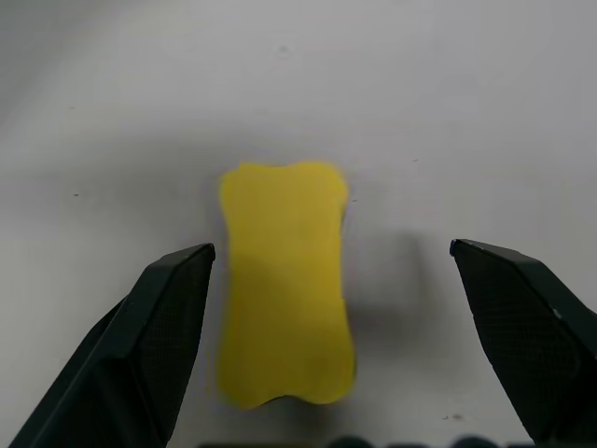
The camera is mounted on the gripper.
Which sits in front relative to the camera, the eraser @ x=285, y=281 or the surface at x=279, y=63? the eraser @ x=285, y=281
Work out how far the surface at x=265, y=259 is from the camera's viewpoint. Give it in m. around 0.100 meters
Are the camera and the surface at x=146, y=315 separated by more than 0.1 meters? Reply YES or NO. NO
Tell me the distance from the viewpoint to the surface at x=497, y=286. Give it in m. around 0.081 meters
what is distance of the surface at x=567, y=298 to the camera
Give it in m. around 0.067 meters
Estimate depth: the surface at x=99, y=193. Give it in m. around 0.125 meters
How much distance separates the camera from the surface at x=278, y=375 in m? around 0.088 meters
